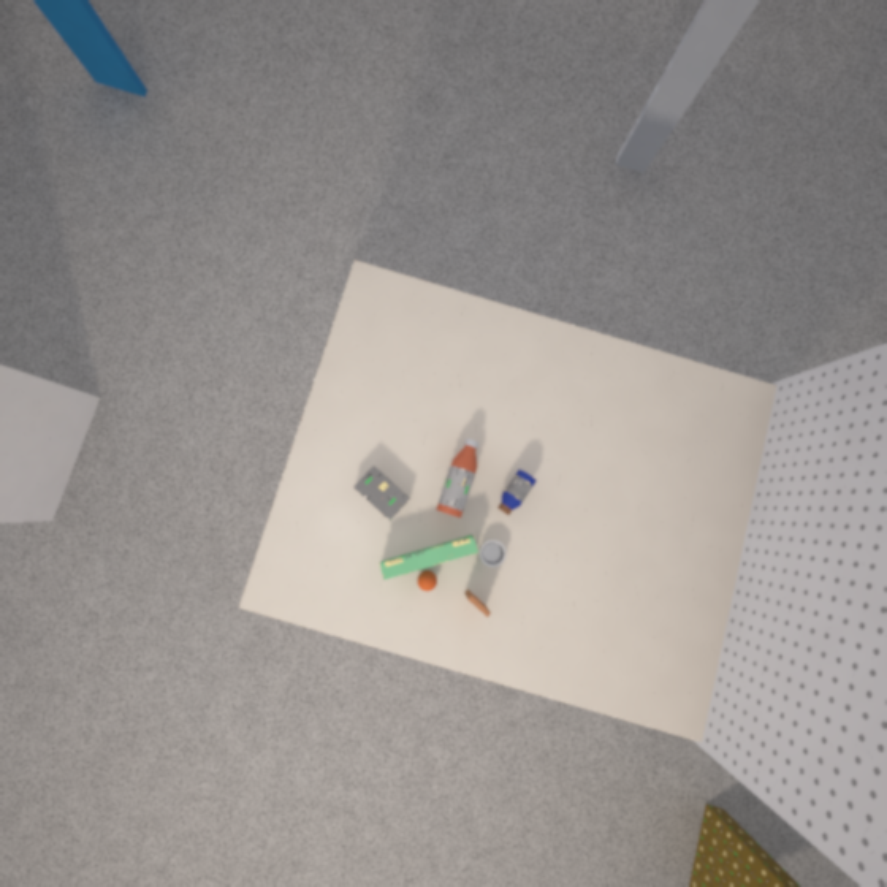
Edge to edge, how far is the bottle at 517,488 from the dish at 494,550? 6 centimetres
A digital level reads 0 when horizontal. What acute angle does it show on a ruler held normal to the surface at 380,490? 90 degrees
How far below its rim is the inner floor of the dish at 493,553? 2 centimetres
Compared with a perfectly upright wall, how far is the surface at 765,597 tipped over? 0 degrees
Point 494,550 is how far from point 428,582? 16 centimetres
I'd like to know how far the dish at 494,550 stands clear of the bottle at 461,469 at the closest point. 7 centimetres
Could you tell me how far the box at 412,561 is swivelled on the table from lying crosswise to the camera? 16 degrees
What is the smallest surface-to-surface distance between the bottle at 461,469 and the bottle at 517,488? 7 centimetres
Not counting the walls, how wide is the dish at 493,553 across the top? 5 centimetres
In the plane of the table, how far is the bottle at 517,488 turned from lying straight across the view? 55 degrees
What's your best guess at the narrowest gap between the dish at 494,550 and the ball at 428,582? 10 centimetres
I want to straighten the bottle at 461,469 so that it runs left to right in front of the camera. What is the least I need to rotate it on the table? 71 degrees
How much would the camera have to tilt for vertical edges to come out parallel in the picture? 83 degrees
